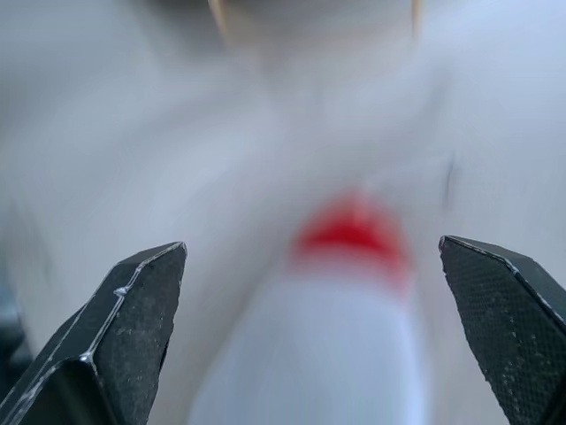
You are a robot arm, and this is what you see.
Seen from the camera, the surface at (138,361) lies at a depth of 3 inches.
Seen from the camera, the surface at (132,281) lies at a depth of 3 inches.
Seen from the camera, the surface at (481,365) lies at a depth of 3 inches.
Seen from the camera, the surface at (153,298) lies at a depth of 3 inches.
